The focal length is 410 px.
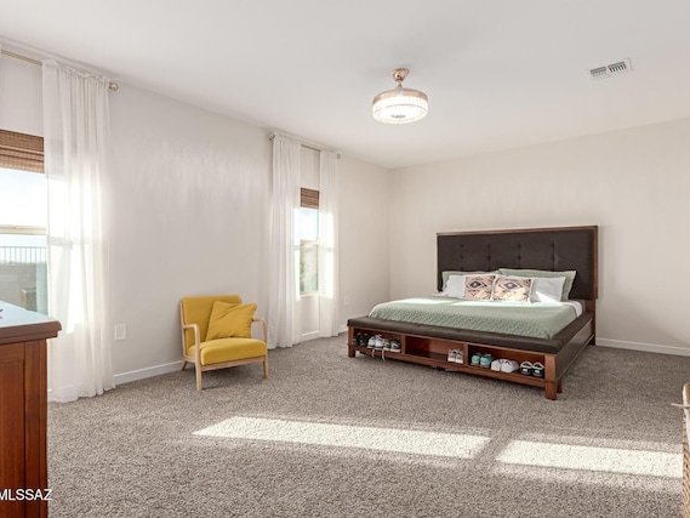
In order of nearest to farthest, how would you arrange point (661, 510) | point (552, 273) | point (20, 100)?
point (661, 510) < point (20, 100) < point (552, 273)

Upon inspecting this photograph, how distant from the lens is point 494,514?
72.0 inches

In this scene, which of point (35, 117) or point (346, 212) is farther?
point (346, 212)

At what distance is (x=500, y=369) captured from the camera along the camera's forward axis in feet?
11.9

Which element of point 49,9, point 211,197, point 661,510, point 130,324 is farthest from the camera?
point 211,197

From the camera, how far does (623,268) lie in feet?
16.8

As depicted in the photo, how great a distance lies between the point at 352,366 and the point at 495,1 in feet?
10.8

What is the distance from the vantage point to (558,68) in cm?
345

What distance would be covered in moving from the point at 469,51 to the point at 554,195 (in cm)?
318

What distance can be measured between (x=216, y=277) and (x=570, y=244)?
4.38 meters

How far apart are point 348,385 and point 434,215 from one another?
12.5 feet

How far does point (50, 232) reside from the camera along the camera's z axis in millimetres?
3148

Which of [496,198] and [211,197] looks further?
[496,198]

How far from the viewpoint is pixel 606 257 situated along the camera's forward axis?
17.2 feet

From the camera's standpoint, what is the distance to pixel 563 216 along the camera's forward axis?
554cm

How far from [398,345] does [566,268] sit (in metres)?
2.59

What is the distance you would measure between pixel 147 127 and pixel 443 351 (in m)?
3.59

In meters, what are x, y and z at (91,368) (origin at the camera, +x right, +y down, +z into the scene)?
(-2.06, 0.89, 3.29)

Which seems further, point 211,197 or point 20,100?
point 211,197

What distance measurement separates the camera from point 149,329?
12.7ft

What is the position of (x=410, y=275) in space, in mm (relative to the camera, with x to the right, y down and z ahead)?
(1096, 285, 6933)

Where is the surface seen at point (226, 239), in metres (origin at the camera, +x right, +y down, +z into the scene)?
(-1.33, -0.22, 4.56)

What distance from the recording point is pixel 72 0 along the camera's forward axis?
248 centimetres
